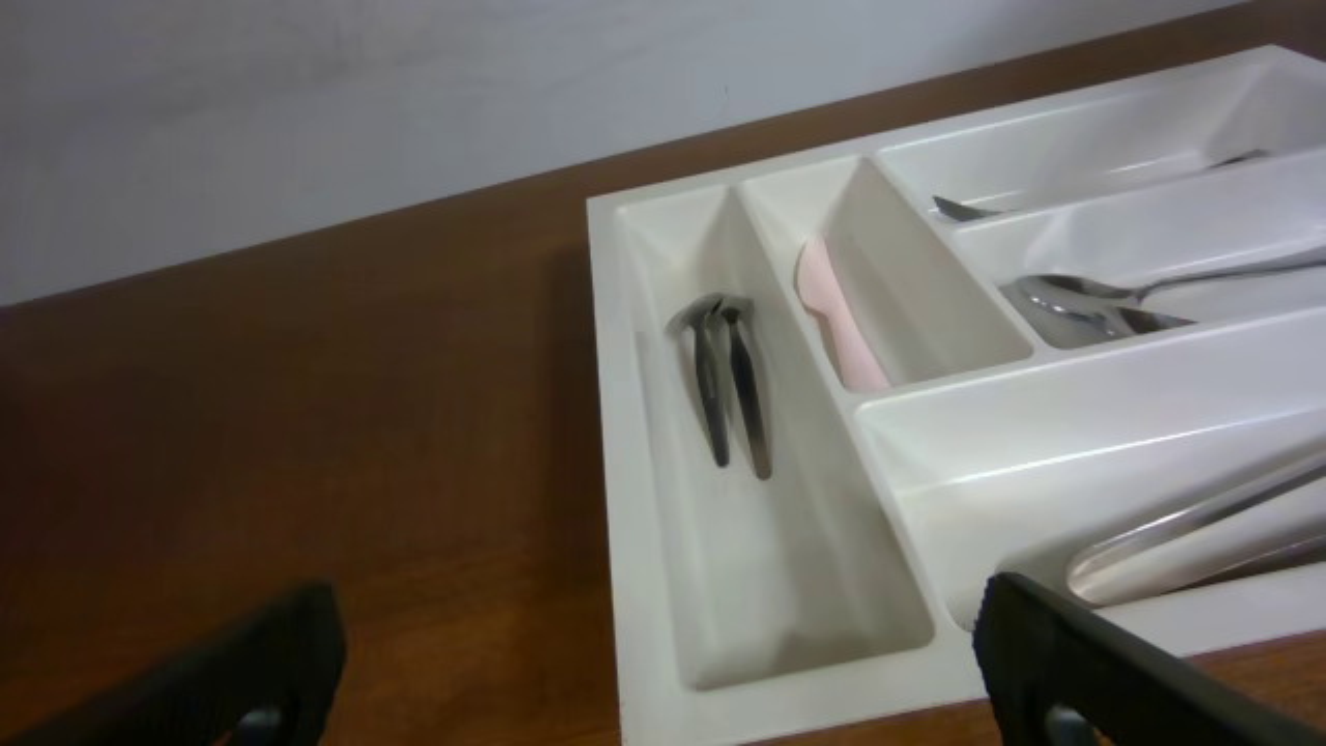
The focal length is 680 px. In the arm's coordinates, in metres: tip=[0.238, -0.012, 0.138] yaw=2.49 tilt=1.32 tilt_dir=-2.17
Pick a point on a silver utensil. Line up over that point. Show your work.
Silver utensil: at (1291, 262)
Spot straight below the gripper: below the picture
Gap right in the picture ≈ 0.295 m
Gap up in the picture ≈ 0.245 m
Picture right, in the arm's axes = (cos(yaw), sin(yaw)) = (cos(2.49), sin(2.49)) = (-0.795, 0.606)
Picture up, in the arm's axes = (-sin(yaw), cos(yaw)) = (-0.606, -0.795)
Move = gap right * picture right + gap up * picture up = 0.295 * (-0.795, 0.606) + 0.245 * (-0.606, -0.795) = (-0.383, -0.016) m
Target = tip + move = (0.238, -0.012) + (-0.383, -0.016) = (-0.145, -0.028) m
Length of the move = sqrt((-0.383)^2 + (-0.016)^2) = 0.383 m
Lined up already (within 0.02 m)? 0.383 >= 0.02, so no
